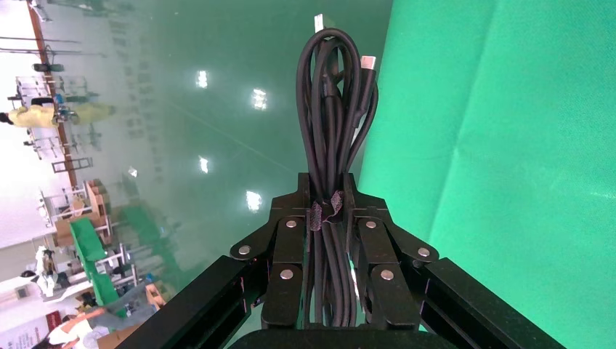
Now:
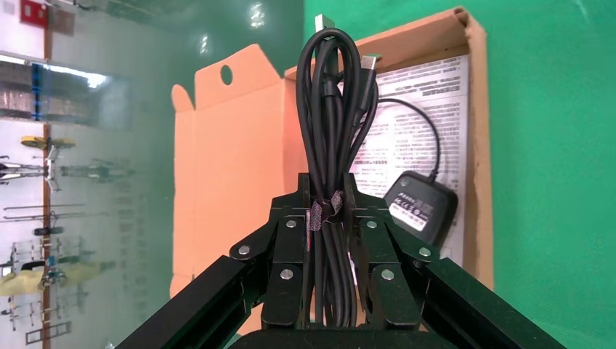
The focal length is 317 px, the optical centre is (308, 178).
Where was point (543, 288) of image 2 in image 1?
out of view
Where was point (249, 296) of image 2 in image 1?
on the gripper
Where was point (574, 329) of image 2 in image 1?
out of view
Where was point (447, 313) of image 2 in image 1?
on the gripper
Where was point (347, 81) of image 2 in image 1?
moved
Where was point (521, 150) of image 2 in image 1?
out of view
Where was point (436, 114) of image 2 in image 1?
out of view
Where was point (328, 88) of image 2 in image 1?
moved
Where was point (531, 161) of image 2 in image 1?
out of view
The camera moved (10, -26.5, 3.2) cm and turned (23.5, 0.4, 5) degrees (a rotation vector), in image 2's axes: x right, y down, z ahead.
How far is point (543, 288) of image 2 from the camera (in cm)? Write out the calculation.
Match in image 1: out of view, so can't triangulate
Estimated depth ~ 20.2 cm
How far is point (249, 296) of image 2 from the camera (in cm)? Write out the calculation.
Match in image 1: it moves with the camera, so can't triangulate
Estimated depth ~ 10.5 cm
